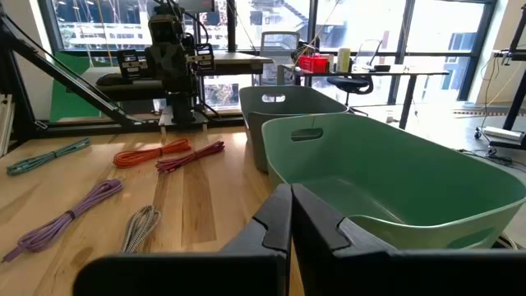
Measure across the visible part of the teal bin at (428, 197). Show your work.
Actual size ~ 27.9 cm
Edges: (263, 136), (503, 229)
Apparent size = sqrt((503 - 263)**2 + (229 - 136)**2) = 257 px
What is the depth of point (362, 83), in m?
3.083
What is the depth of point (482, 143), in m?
2.953
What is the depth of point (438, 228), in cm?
19.1
